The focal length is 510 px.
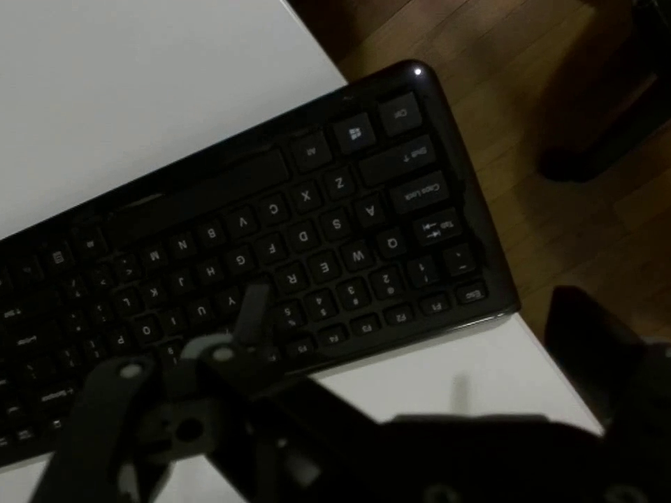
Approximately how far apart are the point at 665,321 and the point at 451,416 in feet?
3.05

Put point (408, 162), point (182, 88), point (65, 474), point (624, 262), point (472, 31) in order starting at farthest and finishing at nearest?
1. point (624, 262)
2. point (472, 31)
3. point (182, 88)
4. point (408, 162)
5. point (65, 474)

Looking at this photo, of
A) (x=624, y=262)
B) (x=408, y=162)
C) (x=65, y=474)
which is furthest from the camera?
(x=624, y=262)

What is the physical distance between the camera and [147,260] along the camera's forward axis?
0.939 feet

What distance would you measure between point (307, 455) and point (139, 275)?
231 mm

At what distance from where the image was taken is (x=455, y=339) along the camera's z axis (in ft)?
0.97

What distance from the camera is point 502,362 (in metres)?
0.29

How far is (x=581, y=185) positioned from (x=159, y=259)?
903 mm

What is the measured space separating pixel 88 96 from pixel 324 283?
17.2cm

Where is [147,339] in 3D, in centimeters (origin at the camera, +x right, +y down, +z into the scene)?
(-11.0, 5.2, 29.5)

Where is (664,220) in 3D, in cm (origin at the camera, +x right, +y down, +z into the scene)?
(61.1, -5.8, 98.7)

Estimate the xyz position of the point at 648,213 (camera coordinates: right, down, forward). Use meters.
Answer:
(0.582, -0.071, 0.986)

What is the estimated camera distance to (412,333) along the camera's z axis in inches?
10.71

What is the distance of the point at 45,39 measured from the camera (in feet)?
0.93

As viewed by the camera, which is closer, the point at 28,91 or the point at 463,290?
the point at 463,290

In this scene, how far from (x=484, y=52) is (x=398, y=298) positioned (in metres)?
0.81

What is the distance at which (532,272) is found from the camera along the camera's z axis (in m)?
1.04

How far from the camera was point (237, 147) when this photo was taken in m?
0.27

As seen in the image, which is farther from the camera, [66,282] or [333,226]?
[66,282]

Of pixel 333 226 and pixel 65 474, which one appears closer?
pixel 65 474

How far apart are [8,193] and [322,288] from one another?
0.21m

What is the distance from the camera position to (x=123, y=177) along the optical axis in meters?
0.30

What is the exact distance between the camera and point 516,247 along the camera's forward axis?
1.03 meters
